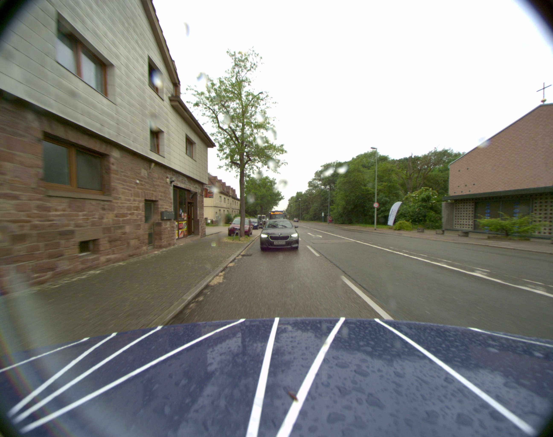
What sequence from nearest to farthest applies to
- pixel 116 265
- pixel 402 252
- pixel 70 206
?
pixel 70 206 < pixel 116 265 < pixel 402 252

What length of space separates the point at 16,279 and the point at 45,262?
48cm

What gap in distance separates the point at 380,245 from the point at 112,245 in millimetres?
11555

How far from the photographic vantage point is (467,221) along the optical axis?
2133cm

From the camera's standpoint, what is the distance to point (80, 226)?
4825mm

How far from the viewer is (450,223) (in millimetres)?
22688

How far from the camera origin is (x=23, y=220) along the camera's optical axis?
370 cm

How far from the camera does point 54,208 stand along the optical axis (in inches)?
168

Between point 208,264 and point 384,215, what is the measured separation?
30.6m

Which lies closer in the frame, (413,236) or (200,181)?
(200,181)

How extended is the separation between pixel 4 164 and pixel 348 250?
10408 mm

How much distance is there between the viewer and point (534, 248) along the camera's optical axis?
10.1 meters

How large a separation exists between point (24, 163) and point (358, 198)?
36515 millimetres

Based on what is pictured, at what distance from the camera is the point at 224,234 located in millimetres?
17627

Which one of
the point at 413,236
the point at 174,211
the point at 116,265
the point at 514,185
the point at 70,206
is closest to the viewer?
the point at 70,206

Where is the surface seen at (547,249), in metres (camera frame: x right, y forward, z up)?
(13.57, 9.76, -1.43)

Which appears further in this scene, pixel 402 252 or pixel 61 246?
pixel 402 252

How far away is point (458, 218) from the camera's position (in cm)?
2237

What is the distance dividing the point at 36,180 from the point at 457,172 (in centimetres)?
3724

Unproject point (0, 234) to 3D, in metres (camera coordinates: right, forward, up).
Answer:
(-4.85, 3.40, -0.25)

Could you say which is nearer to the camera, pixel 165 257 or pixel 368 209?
pixel 165 257

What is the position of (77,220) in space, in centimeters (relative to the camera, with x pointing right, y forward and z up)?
(-491, 476, 0)

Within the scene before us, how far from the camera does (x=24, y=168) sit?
3.73 m
